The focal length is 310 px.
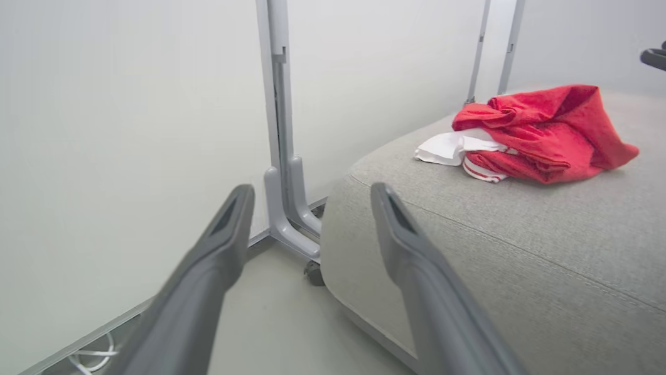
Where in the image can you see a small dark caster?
(314, 272)

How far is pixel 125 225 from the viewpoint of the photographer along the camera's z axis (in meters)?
0.503

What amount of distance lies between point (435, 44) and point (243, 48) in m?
0.761

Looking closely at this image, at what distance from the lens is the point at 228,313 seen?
65.0cm

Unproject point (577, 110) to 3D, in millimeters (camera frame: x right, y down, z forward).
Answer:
(306, -97, 381)

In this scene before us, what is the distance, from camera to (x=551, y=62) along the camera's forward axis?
109.2 centimetres

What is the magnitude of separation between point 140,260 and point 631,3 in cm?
146.8

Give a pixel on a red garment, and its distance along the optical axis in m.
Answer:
[547, 129], 0.372 m

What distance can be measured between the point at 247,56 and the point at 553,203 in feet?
1.778

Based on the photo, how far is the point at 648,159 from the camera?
1.352 feet

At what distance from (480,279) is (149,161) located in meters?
0.515

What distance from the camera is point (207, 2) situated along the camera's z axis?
18.90 inches

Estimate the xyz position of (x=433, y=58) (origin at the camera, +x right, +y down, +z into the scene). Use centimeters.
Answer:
(35.9, -46.1, 107.8)

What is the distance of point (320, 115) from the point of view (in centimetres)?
77.6

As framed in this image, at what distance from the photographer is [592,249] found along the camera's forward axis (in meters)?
0.296

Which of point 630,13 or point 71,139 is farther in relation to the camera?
point 630,13

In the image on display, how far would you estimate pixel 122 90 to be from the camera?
43.4 cm

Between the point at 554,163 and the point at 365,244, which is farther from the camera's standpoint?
the point at 365,244

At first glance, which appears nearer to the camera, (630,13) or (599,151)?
(599,151)
